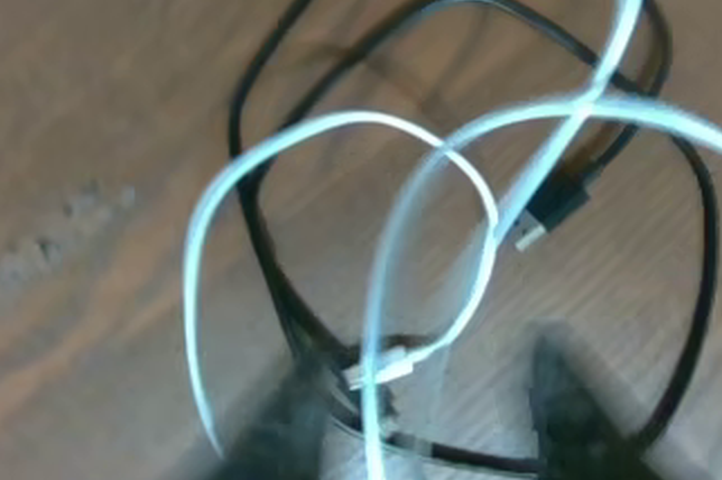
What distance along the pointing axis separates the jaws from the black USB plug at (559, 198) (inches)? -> Around 6.7 inches.
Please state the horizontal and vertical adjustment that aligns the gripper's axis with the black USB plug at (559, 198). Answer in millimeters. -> 54 millimeters right, 63 millimeters down.
